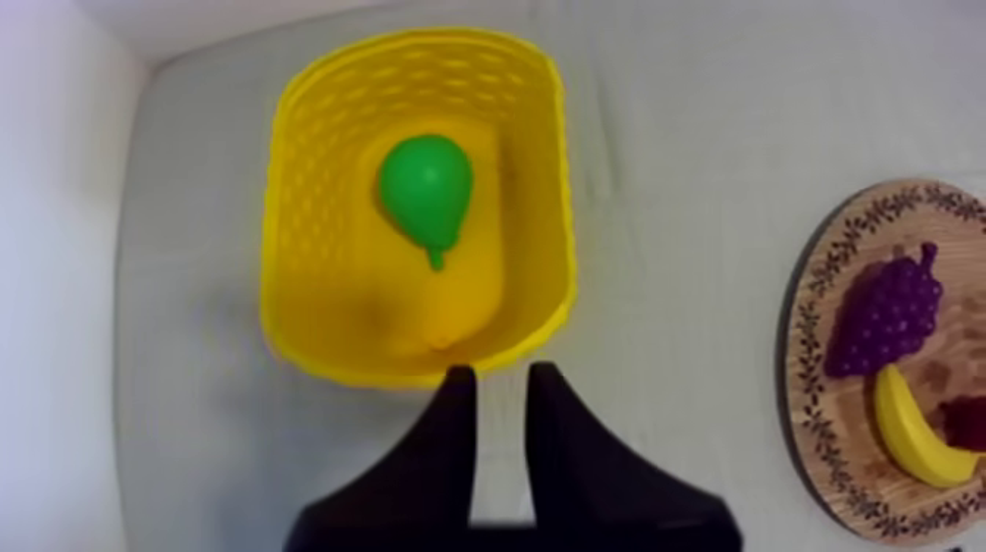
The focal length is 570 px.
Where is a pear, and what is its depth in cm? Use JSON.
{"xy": [424, 184], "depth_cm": 38.4}
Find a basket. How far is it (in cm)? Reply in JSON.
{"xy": [301, 191], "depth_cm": 37.8}
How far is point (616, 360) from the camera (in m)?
0.412
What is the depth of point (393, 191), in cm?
38.9
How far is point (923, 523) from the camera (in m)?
0.344
